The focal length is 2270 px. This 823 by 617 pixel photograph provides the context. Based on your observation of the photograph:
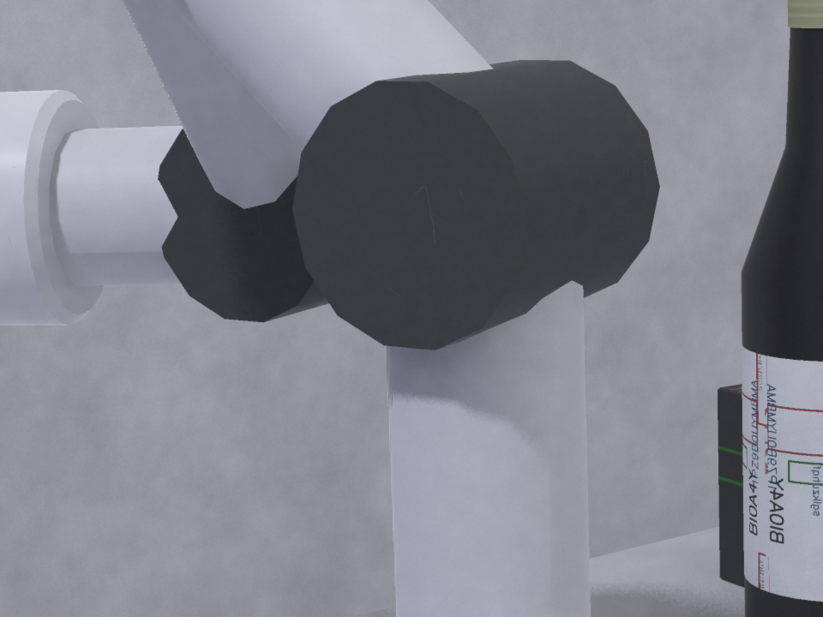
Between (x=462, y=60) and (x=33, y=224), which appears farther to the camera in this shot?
(x=33, y=224)

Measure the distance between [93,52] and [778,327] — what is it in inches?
18.83

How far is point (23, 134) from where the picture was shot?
2.120ft

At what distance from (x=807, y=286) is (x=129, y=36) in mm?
487

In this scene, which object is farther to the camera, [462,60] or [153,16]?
[153,16]

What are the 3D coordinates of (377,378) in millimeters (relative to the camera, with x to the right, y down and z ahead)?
(-18, 37, 1187)

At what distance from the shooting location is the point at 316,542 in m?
1.18

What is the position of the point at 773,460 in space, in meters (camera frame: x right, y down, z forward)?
(0.111, 0.047, 0.698)

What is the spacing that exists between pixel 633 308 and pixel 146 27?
2.401ft

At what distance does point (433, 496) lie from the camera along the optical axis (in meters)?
0.52

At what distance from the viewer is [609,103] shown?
20.91 inches

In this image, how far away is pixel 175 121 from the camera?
3.605ft

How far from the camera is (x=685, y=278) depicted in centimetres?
130.6

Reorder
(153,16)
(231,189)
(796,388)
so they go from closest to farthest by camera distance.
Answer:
(153,16), (231,189), (796,388)

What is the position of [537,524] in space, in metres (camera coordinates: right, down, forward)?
(0.029, 0.049, 0.518)

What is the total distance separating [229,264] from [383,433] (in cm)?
56.5

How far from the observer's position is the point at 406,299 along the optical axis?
1.647 ft

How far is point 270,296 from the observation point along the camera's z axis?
2.067ft

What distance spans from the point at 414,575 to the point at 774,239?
0.21 m

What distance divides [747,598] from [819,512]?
0.05 metres

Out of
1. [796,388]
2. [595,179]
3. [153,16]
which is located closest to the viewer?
[595,179]

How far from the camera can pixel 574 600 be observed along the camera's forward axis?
52.9 cm

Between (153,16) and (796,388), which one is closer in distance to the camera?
(153,16)
